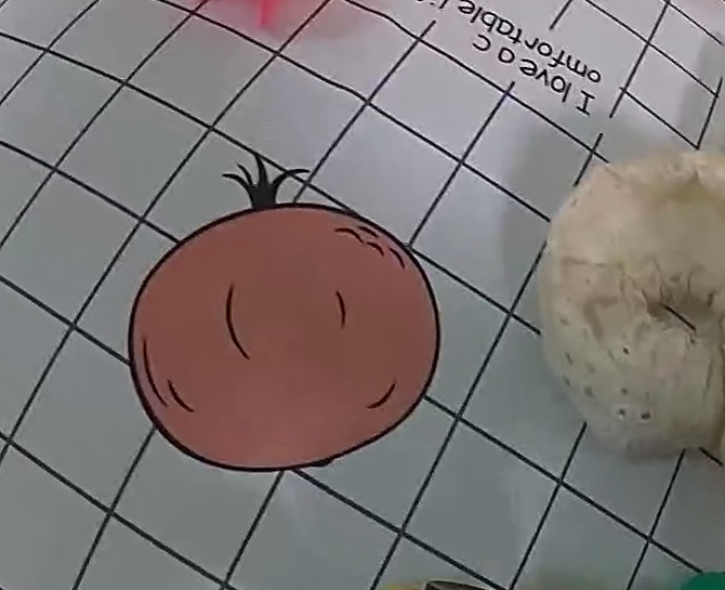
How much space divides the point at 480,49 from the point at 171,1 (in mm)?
90

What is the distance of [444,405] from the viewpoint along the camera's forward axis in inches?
5.89

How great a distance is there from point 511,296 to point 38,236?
4.60 inches

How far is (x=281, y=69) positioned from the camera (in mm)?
172

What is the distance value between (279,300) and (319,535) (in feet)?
0.175

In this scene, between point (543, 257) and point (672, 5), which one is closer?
point (543, 257)

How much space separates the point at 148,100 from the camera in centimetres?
16.4

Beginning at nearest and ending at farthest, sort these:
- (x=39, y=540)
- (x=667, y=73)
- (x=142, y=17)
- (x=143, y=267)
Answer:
(x=39, y=540), (x=143, y=267), (x=142, y=17), (x=667, y=73)

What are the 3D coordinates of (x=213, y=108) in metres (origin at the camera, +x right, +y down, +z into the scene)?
(-0.039, -0.049, 0.166)

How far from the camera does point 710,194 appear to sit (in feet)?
0.423

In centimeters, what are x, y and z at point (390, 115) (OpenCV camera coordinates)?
(0.6, -4.8, 17.3)

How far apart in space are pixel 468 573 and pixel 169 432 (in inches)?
2.90

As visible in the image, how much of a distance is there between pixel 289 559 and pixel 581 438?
0.075m

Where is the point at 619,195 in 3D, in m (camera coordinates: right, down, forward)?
(0.058, -0.025, 0.145)

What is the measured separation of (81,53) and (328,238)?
91 millimetres

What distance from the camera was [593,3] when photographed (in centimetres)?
20.2

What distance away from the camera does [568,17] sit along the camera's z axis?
19.7 cm

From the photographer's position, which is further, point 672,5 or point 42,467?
point 672,5

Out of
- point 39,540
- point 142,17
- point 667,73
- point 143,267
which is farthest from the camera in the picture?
point 667,73

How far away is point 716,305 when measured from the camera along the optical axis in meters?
0.139

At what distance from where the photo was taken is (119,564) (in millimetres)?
127

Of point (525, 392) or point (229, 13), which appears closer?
point (525, 392)

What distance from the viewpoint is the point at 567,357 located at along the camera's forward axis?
0.140 metres
